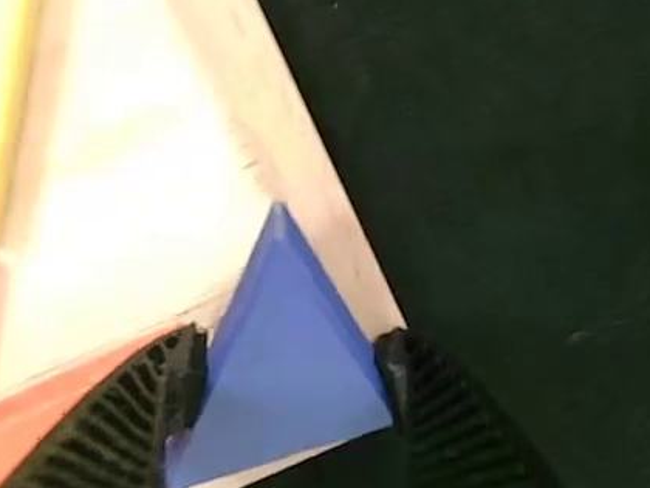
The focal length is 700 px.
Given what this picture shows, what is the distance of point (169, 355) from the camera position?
11.3cm

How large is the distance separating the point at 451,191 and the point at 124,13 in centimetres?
6.2

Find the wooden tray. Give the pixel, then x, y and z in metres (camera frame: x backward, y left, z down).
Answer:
(253, 67), at (-0.114, 0.012, -0.028)

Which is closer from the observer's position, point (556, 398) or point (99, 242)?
point (99, 242)

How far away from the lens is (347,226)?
124mm

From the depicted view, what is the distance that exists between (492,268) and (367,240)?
2.5 centimetres

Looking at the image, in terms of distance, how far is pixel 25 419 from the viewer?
12.5cm

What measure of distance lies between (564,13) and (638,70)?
17mm

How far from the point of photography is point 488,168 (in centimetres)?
12.7

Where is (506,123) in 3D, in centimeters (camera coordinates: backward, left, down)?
(-12.4, -3.2, -2.1)

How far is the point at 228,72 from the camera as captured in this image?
0.113m

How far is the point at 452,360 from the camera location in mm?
113

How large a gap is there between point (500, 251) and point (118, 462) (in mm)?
77

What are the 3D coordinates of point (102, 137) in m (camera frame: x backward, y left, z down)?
(-0.115, 0.036, -0.018)

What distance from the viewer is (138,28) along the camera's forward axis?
109 mm

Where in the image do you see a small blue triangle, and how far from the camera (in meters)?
(277, 344), 0.114 meters

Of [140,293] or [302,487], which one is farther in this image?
[302,487]

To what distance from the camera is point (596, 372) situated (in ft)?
0.473
